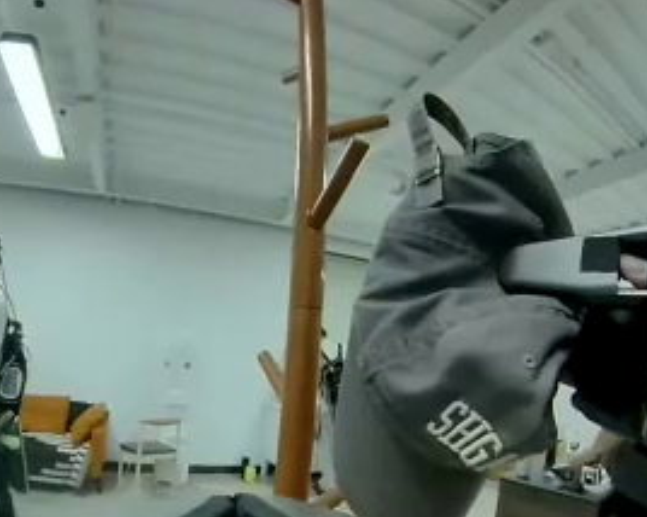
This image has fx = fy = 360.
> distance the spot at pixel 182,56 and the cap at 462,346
3.09 m
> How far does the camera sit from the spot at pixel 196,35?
2.40 m
